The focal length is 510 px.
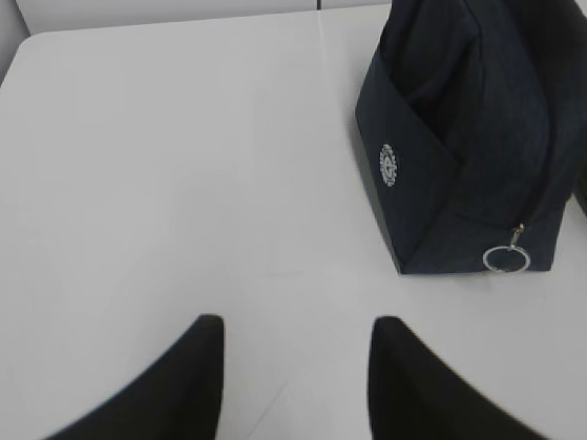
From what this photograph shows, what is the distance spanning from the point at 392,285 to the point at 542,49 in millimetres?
195

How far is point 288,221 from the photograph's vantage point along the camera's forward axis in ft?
1.491

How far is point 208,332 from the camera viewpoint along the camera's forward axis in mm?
104

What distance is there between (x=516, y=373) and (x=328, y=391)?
12.9cm

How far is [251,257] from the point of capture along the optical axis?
0.431m

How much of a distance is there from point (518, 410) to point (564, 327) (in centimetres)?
7.7

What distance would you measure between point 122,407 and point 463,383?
5.6cm

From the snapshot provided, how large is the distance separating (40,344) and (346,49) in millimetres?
454

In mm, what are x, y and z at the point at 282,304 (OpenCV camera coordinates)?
(-8, 65, 402)

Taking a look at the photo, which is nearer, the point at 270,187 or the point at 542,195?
the point at 542,195

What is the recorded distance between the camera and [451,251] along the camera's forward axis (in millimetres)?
370

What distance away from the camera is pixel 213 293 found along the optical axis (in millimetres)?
410

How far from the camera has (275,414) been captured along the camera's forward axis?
34.8 centimetres

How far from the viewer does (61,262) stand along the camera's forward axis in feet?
1.421

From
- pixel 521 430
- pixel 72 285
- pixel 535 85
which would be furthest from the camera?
pixel 72 285

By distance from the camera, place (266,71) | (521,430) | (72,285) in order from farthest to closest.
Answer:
(266,71) → (72,285) → (521,430)

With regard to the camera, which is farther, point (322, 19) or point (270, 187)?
point (322, 19)

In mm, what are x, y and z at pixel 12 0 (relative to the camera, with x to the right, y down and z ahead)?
(-358, -280, 651)

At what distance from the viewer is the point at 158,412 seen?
0.076 meters

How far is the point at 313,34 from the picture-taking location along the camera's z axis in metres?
0.647

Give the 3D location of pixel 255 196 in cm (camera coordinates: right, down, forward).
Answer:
(-3.5, -2.1, 47.4)

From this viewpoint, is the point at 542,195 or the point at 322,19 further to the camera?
the point at 322,19

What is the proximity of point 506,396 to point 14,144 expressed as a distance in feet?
1.657
